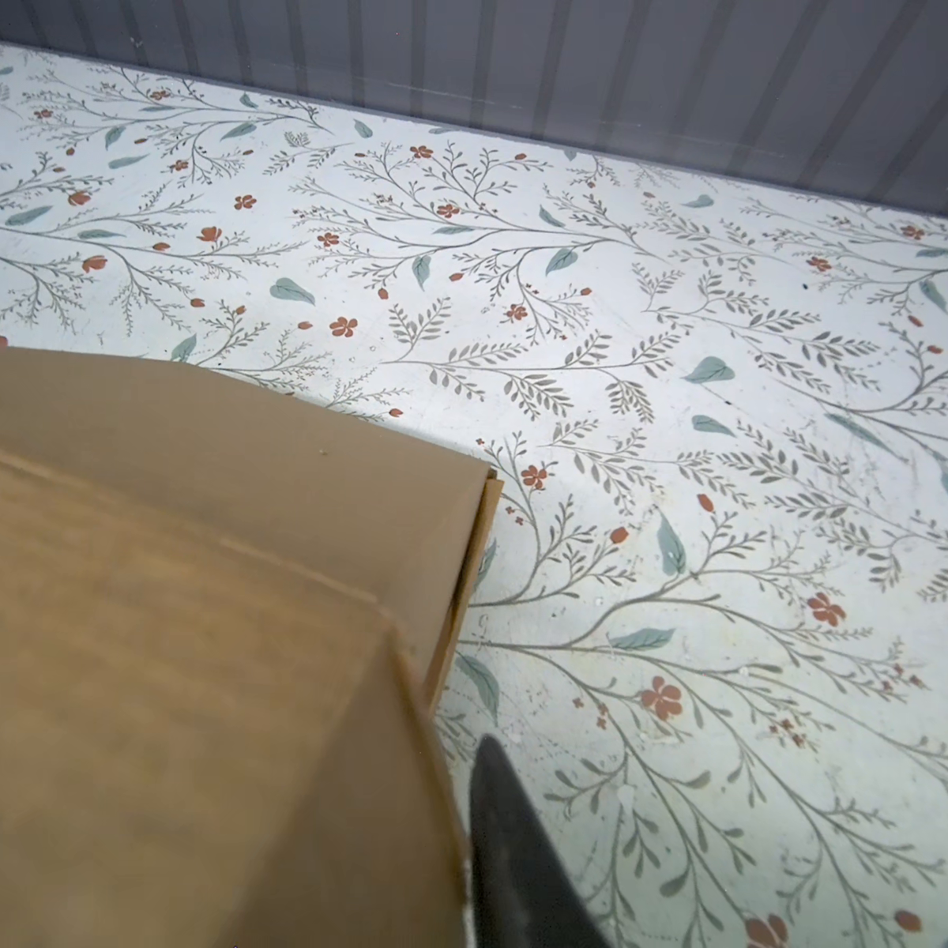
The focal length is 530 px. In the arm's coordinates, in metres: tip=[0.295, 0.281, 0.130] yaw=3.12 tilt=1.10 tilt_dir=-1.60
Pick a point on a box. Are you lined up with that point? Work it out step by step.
Box: pixel (80, 597)
Going straight down, the gripper lands at: (406, 822)
Error right in the picture ≈ -0.040 m
Error up in the picture ≈ 0.010 m
Picture right, in the arm's axes = (cos(yaw), sin(yaw)) = (cos(3.12), sin(3.12)) = (-1.000, 0.022)
Picture up, in the arm's axes = (-sin(yaw), cos(yaw)) = (-0.022, -1.000)
Move = error right * picture right + error up * picture up = -0.040 * (-1.000, 0.022) + 0.010 * (-0.022, -1.000) = (0.040, -0.011) m
Goal = tip + move = (0.295, 0.281) + (0.040, -0.011) = (0.335, 0.270) m
Length of the move = sqrt(0.040^2 + (-0.011)^2) = 0.041 m
Lined up (within 0.02 m)? 0.041 >= 0.02, so no
